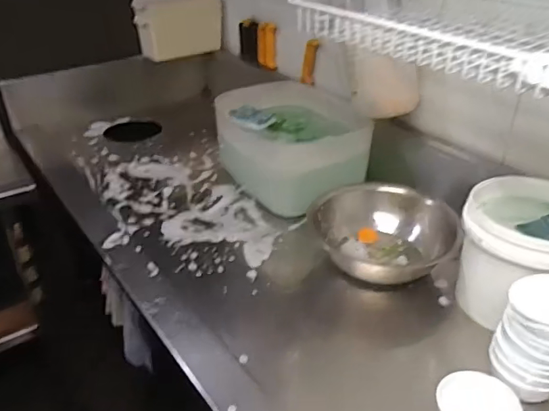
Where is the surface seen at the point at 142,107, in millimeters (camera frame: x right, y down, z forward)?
(-465, -346, 1771)

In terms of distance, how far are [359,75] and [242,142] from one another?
29.8 centimetres

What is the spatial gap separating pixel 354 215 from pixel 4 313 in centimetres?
109.7

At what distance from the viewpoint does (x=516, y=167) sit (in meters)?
1.018

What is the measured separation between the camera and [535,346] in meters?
0.684

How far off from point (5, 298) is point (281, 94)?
3.267ft

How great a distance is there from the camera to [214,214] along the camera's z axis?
1.160 m

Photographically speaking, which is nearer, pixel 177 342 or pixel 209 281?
pixel 177 342

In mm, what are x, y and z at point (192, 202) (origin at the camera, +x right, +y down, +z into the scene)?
(-195, -7, 1207)

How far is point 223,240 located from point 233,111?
0.382 m

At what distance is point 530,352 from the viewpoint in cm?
68.9

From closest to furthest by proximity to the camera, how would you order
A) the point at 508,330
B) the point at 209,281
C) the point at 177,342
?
the point at 508,330 < the point at 177,342 < the point at 209,281

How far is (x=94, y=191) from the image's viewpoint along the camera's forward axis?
1241 mm

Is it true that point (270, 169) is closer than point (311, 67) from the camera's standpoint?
Yes

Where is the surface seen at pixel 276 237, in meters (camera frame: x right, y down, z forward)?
(0.004, 0.069, 1.084)

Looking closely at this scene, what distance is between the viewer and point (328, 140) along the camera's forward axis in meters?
1.168

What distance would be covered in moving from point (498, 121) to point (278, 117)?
1.819ft

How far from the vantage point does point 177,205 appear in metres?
1.197

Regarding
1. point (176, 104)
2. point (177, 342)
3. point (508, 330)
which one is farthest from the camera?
point (176, 104)

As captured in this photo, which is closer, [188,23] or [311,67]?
[311,67]

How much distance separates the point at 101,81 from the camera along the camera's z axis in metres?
1.724

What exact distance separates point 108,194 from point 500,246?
0.885 metres

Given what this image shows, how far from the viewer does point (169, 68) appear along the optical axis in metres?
1.763
